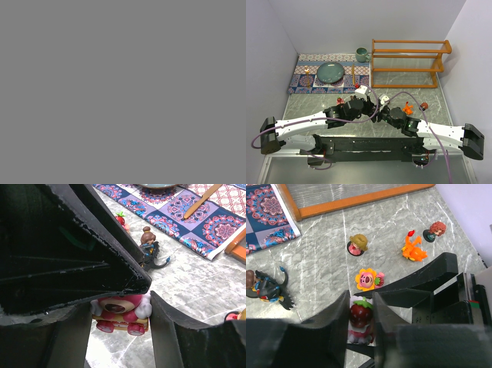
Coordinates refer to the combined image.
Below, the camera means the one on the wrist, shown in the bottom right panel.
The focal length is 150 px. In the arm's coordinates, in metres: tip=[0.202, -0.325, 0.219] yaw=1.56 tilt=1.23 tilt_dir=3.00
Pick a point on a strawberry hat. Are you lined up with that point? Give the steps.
Strawberry hat: at (361, 316)
Spot straight below the gripper: (335, 312)
Error right in the picture ~ -0.005 m (measured parallel to the ground, though from here the point appears right of the landing spot)
Error up in the picture ~ -0.022 m
Picture right, in the arm's axes = (cos(yaw), sin(yaw)) = (cos(1.56), sin(1.56)) = (0.011, 1.000)
Picture up, in the arm's axes = (-sin(yaw), cos(yaw)) = (-1.000, 0.011)
Move = error right * picture right + error up * picture up = -0.005 * (0.011, 1.000) + (-0.022) * (-1.000, 0.011) = (0.022, -0.005) m
Target = tip + move = (0.202, -0.325) + (0.022, -0.005) = (0.224, -0.330) m
Length of the move = sqrt(0.022**2 + (-0.005)**2) = 0.023 m
Lined up (within 0.02 m)? 0.023 >= 0.02, so no
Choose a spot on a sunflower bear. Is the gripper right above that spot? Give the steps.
Sunflower bear: at (368, 279)
Spot straight below the gripper: (335, 312)
Error right in the picture ~ 0.063 m
Error up in the picture ~ 0.074 m
Picture right, in the arm's axes = (cos(yaw), sin(yaw)) = (cos(1.56), sin(1.56)) = (0.011, 1.000)
Picture up, in the arm's axes = (-sin(yaw), cos(yaw)) = (-1.000, 0.011)
Move = error right * picture right + error up * picture up = 0.063 * (0.011, 1.000) + 0.074 * (-1.000, 0.011) = (-0.073, 0.064) m
Target = tip + move = (0.202, -0.325) + (-0.073, 0.064) = (0.129, -0.261) m
Length of the move = sqrt((-0.073)**2 + 0.064**2) = 0.097 m
Lined up (within 0.02 m)? 0.097 >= 0.02, so no
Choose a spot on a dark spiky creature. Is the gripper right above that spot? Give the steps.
Dark spiky creature: at (271, 291)
Spot straight below the gripper: (335, 312)
Error right in the picture ~ -0.118 m
Error up in the picture ~ 0.026 m
Picture right, in the arm's axes = (cos(yaw), sin(yaw)) = (cos(1.56), sin(1.56)) = (0.011, 1.000)
Picture up, in the arm's axes = (-sin(yaw), cos(yaw)) = (-1.000, 0.011)
Move = error right * picture right + error up * picture up = -0.118 * (0.011, 1.000) + 0.026 * (-1.000, 0.011) = (-0.027, -0.118) m
Target = tip + move = (0.202, -0.325) + (-0.027, -0.118) = (0.175, -0.443) m
Length of the move = sqrt((-0.027)**2 + (-0.118)**2) = 0.121 m
Lined up (within 0.02 m)? 0.121 >= 0.02, so no
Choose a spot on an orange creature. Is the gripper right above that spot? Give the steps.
Orange creature: at (413, 251)
Spot straight below the gripper: (335, 312)
Error right in the picture ~ 0.190 m
Error up in the picture ~ 0.166 m
Picture right, in the arm's axes = (cos(yaw), sin(yaw)) = (cos(1.56), sin(1.56)) = (0.011, 1.000)
Picture up, in the arm's axes = (-sin(yaw), cos(yaw)) = (-1.000, 0.011)
Move = error right * picture right + error up * picture up = 0.190 * (0.011, 1.000) + 0.166 * (-1.000, 0.011) = (-0.164, 0.192) m
Target = tip + move = (0.202, -0.325) + (-0.164, 0.192) = (0.038, -0.133) m
Length of the move = sqrt((-0.164)**2 + 0.192**2) = 0.253 m
Lined up (within 0.02 m)? 0.253 >= 0.02, so no
